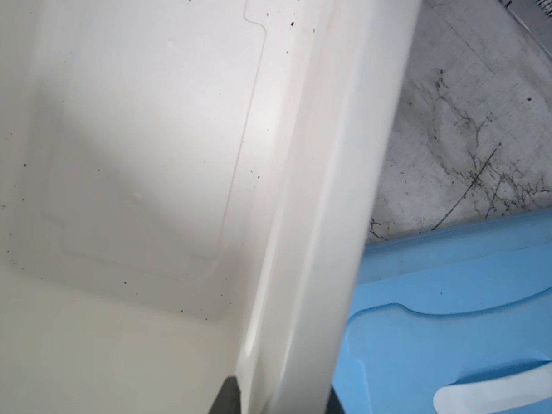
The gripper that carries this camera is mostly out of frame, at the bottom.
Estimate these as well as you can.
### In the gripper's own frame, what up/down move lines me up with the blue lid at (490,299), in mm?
down: 69 mm

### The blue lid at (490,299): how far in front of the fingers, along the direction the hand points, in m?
0.122 m

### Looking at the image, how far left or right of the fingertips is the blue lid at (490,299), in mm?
right: 173 mm

